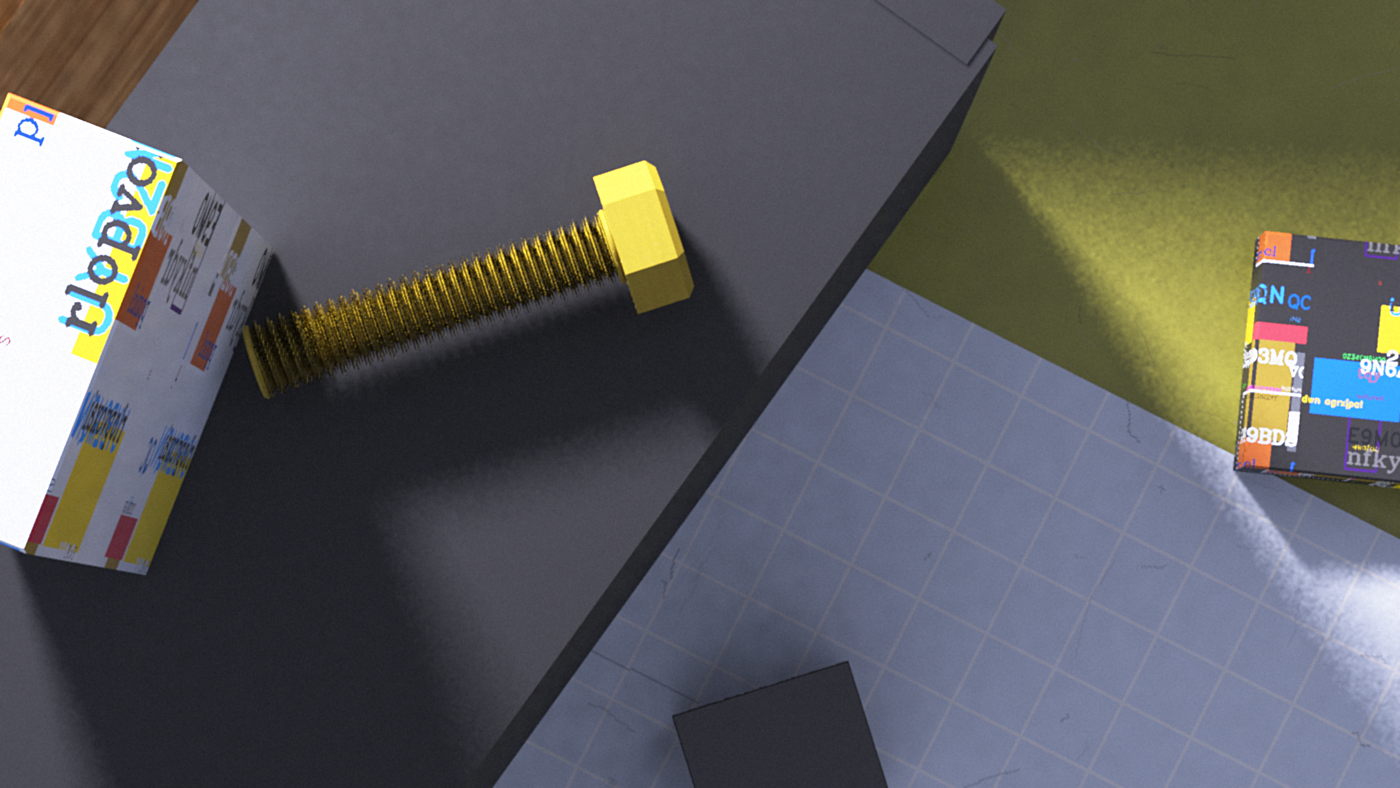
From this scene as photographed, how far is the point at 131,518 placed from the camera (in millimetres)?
1098

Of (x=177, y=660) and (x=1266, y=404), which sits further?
(x=1266, y=404)

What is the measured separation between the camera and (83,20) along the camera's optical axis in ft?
4.200

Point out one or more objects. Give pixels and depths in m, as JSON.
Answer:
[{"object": "bolt", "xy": [488, 287], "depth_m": 1.145}]

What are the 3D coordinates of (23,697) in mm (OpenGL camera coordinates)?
(-170, -76, -1162)

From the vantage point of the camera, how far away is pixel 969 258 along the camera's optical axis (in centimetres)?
140.6

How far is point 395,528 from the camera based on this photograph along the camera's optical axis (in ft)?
3.818

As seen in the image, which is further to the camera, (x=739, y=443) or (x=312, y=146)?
(x=739, y=443)

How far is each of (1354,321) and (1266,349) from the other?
0.028 metres

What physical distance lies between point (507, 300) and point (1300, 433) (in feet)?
1.062

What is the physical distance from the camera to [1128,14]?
4.628 ft

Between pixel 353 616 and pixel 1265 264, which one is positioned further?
pixel 1265 264

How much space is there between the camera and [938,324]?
1.404 metres

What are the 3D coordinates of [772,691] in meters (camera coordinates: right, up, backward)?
(0.021, -0.087, -1.344)

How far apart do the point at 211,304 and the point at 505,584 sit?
119mm

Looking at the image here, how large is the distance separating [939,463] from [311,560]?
29.4 cm

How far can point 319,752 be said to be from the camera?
3.807 feet

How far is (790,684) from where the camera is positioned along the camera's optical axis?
1.344m
